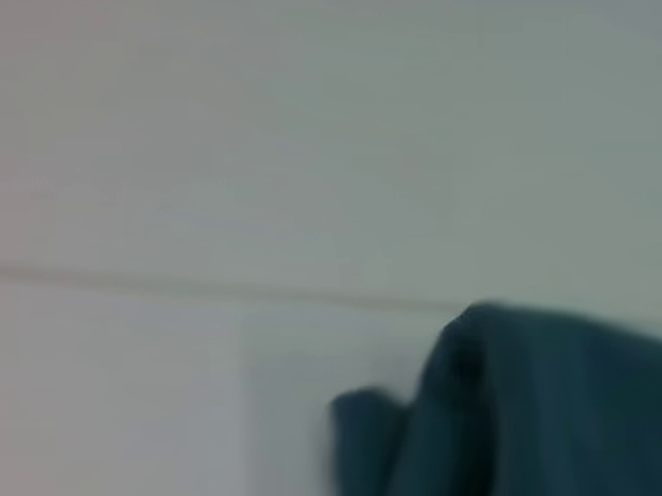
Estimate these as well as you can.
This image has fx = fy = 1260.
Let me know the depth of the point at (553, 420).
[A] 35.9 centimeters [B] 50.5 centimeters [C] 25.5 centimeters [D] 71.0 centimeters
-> C
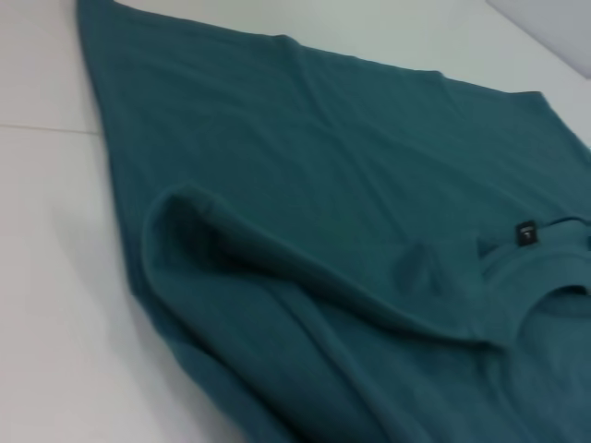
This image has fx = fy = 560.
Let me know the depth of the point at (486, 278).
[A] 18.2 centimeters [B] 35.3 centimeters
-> B
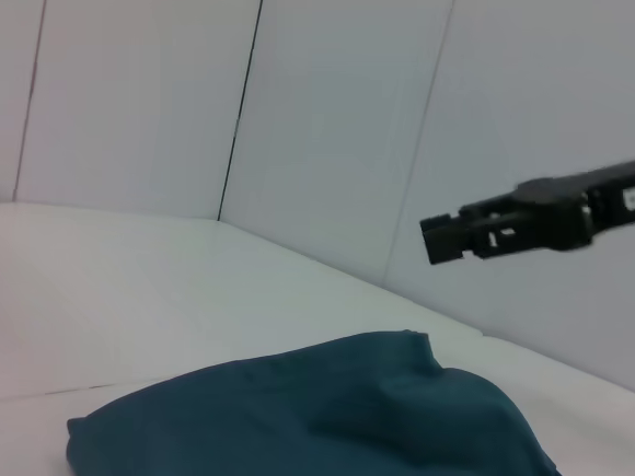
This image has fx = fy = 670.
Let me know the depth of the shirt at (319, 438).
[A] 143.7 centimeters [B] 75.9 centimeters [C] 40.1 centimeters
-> C
